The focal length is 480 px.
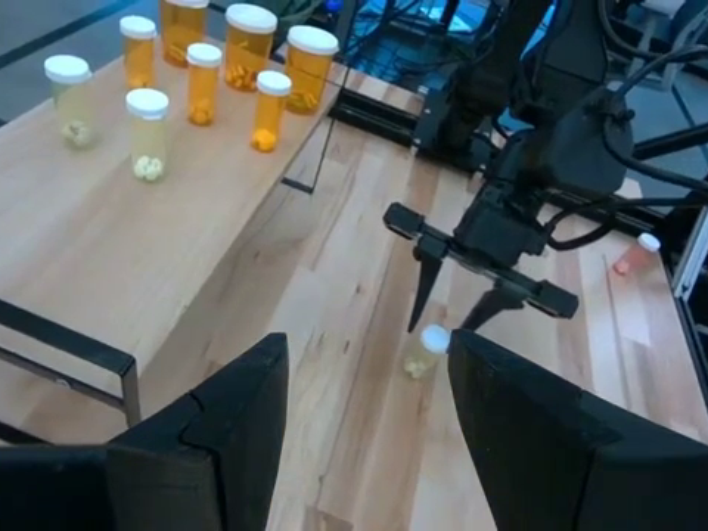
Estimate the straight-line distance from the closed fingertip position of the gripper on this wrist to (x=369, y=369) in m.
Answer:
0.367

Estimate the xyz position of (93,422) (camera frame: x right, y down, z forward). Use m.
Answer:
(-0.203, 0.123, 0.357)

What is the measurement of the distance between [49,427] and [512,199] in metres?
0.409

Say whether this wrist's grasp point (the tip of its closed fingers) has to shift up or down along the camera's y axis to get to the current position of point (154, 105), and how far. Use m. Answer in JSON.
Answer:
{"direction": "up", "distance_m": 0.124}

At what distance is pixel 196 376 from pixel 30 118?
0.804 ft

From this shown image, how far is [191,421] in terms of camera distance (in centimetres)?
6.4

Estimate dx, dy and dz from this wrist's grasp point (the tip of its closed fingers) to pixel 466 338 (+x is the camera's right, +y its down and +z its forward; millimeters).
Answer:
(20, -5, -8)

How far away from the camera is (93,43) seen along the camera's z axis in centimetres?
228.2

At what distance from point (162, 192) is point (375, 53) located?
2.685 metres

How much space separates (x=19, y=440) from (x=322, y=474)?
0.230 meters

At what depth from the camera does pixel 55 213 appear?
29.7 cm

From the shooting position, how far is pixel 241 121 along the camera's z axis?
0.425 meters

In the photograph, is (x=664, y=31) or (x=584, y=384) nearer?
(x=584, y=384)

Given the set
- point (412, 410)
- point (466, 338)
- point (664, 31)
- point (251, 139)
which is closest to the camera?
point (466, 338)

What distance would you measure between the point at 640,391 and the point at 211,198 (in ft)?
1.683

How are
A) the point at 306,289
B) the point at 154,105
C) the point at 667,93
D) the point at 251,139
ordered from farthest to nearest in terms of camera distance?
the point at 667,93 → the point at 306,289 → the point at 251,139 → the point at 154,105

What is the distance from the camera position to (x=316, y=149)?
69.2 centimetres

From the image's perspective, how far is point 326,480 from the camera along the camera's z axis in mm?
383

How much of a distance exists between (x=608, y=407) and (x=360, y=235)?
527 mm

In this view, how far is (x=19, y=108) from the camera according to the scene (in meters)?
1.828

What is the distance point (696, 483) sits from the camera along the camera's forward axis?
45 millimetres

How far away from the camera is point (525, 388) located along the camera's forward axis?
7.6 centimetres

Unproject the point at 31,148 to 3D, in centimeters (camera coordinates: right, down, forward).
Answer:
(-23.3, -8.5, 32.9)

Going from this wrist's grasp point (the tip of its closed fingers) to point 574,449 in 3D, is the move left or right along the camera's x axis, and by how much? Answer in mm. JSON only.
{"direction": "right", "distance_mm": 25}

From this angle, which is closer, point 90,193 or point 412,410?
point 90,193

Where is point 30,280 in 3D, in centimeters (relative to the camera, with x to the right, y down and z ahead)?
(-18.5, 0.9, 26.0)
